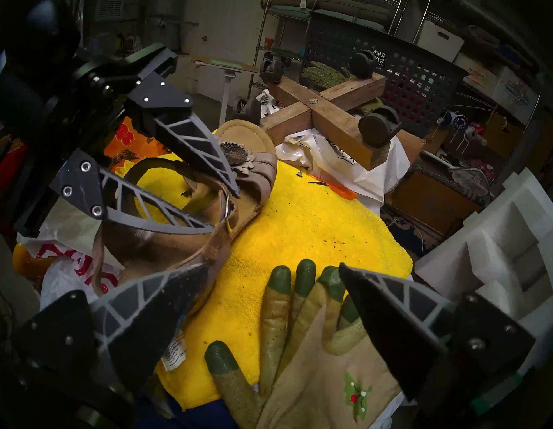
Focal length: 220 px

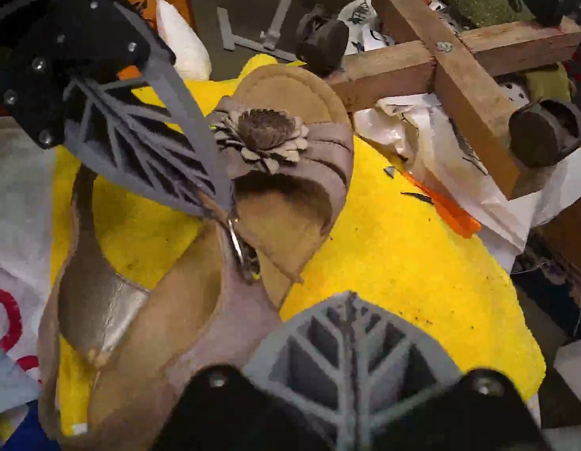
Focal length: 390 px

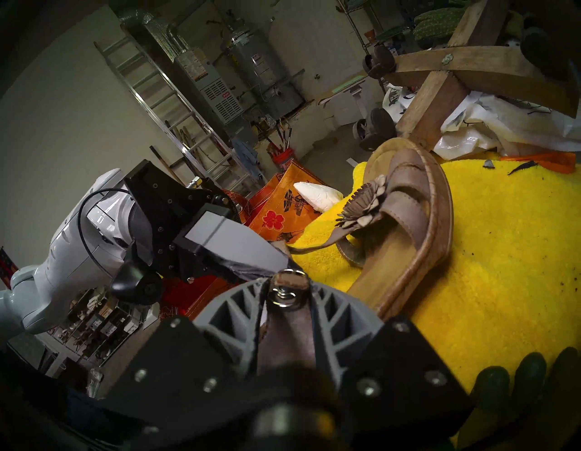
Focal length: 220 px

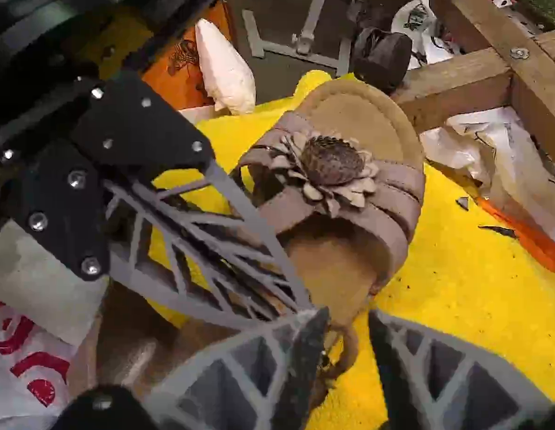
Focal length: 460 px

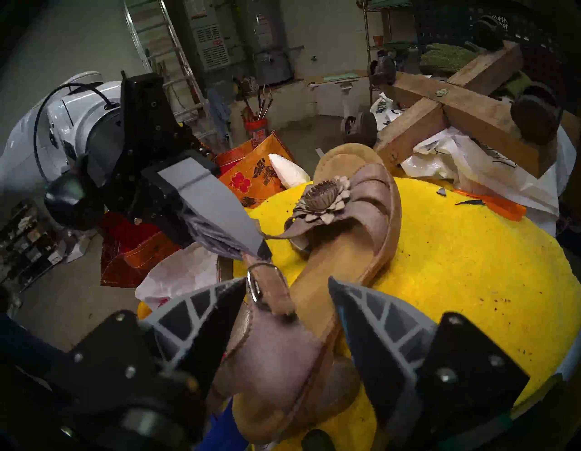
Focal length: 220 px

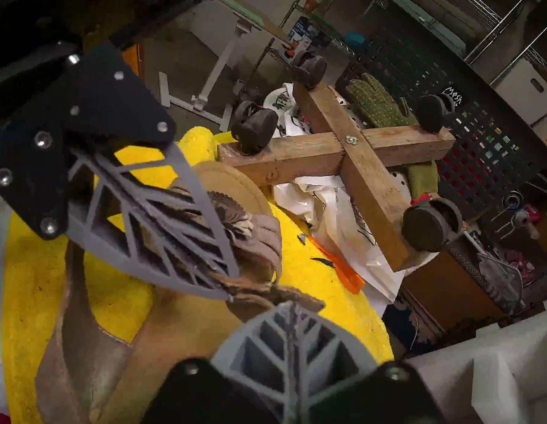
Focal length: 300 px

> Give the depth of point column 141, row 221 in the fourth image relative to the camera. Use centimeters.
Approximately 13.2 cm.
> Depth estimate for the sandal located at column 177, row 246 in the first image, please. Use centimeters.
Approximately 14.8 cm.
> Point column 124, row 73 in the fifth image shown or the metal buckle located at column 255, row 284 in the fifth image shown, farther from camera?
Point column 124, row 73 in the fifth image shown.
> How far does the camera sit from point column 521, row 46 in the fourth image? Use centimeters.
Approximately 35.7 cm.
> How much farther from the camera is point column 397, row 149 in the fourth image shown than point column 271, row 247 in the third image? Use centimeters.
12.2 cm.
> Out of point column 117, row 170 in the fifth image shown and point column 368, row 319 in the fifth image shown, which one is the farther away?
Point column 117, row 170 in the fifth image shown.
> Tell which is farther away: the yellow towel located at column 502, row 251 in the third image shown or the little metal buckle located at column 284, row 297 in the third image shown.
The yellow towel.
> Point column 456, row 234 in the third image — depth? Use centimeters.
Approximately 16.2 cm.
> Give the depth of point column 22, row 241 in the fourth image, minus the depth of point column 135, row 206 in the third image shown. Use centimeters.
4.3 cm.
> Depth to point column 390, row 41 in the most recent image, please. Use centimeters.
Approximately 61.3 cm.
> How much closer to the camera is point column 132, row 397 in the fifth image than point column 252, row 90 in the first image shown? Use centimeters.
247.7 cm.
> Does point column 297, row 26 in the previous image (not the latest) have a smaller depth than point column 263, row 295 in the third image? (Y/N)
N.
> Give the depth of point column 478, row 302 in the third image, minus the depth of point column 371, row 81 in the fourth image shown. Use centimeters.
-23.2 cm.
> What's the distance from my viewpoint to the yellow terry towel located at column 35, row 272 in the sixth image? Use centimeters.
Approximately 16.2 cm.
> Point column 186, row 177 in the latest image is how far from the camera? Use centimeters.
Approximately 9.7 cm.
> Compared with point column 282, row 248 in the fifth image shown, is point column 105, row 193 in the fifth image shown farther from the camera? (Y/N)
N.
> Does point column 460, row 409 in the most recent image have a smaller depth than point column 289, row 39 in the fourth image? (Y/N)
Y.
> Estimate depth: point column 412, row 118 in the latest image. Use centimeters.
Approximately 46.2 cm.
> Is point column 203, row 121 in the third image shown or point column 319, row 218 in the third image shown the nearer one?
Point column 319, row 218 in the third image shown.
